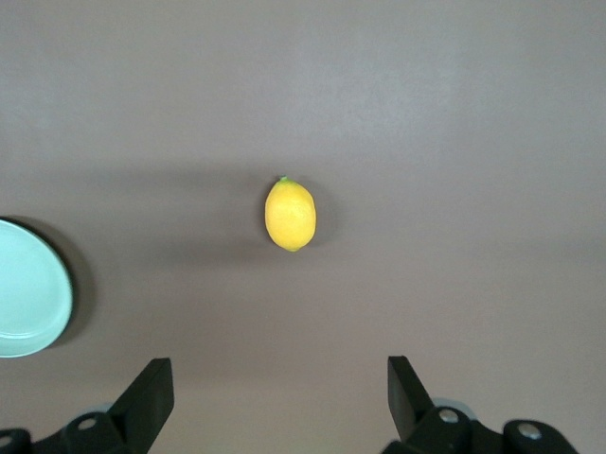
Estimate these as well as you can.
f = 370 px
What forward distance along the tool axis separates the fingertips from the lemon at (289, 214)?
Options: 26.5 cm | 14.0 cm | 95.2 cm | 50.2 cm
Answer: 26.5 cm
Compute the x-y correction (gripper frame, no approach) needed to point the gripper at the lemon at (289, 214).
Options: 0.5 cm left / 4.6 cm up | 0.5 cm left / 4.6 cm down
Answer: 0.5 cm left / 4.6 cm up
